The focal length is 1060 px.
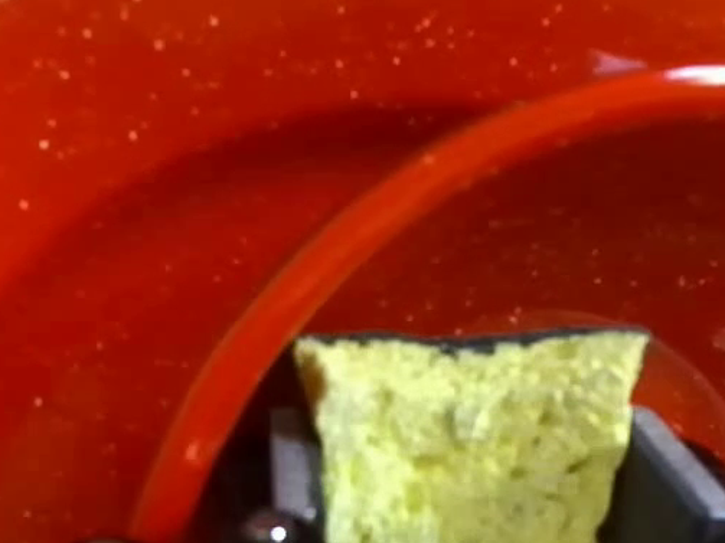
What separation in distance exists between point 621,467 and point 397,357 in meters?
0.037

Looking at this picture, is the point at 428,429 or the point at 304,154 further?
the point at 304,154

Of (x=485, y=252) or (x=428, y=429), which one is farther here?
(x=485, y=252)

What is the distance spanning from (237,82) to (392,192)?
0.040 m

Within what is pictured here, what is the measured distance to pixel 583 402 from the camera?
0.155 metres

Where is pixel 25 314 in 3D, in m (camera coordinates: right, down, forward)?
(-0.057, 0.007, 0.173)

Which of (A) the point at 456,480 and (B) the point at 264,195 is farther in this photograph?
(B) the point at 264,195

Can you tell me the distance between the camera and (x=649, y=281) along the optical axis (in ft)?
0.645

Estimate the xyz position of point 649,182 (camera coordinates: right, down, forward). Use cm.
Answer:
(4.6, -1.4, 17.7)

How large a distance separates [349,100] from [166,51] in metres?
0.031

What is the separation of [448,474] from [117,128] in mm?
76

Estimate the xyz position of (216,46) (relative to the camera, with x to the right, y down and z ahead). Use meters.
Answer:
(-0.024, -0.036, 0.172)

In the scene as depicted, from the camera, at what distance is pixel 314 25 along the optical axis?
0.175 m

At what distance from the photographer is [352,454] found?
0.150 metres

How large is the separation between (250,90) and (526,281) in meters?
0.059

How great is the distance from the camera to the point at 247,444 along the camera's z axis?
15.7 centimetres

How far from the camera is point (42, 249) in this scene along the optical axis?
0.558ft

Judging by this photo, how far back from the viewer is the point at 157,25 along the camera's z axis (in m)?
0.168

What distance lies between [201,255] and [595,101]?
7.0 cm

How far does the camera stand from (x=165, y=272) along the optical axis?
7.08 inches

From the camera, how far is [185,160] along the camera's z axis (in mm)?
174
